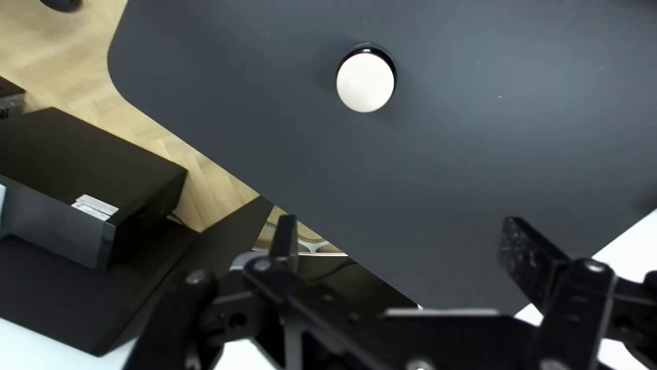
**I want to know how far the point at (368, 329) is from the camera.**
8.2 centimetres

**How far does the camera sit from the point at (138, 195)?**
117.0 centimetres

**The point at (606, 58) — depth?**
43.1 centimetres

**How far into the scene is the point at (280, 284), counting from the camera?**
10.4 centimetres

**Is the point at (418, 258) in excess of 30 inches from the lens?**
no

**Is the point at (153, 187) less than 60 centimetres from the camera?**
no

